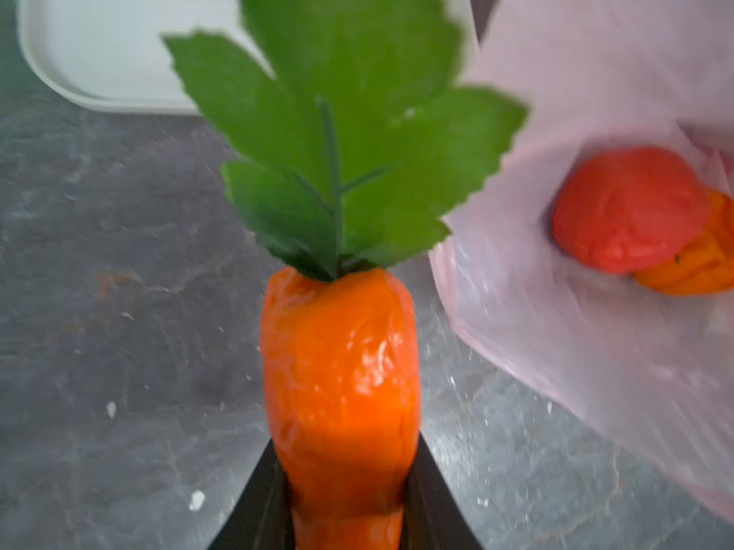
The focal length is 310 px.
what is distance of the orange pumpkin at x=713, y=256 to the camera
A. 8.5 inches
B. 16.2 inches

A

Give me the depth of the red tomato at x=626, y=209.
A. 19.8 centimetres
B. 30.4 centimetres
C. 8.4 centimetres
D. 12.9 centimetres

A

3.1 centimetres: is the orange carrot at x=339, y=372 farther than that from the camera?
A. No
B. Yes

B

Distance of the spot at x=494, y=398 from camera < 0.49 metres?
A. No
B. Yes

B

